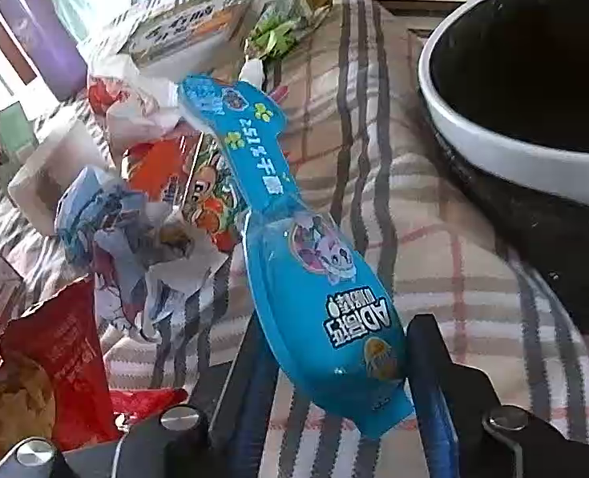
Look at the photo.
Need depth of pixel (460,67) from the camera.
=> ~23.7 centimeters
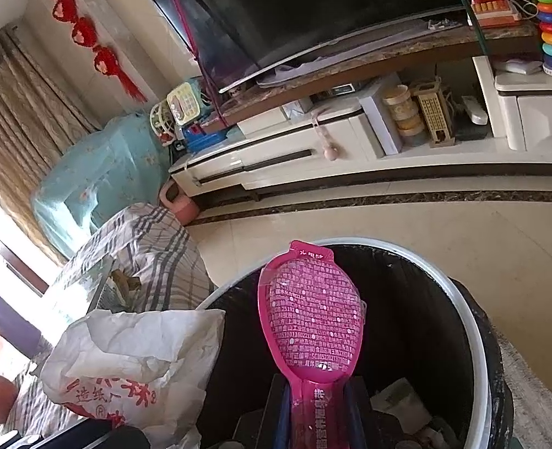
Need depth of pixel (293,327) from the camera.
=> ~11.7 centimeters
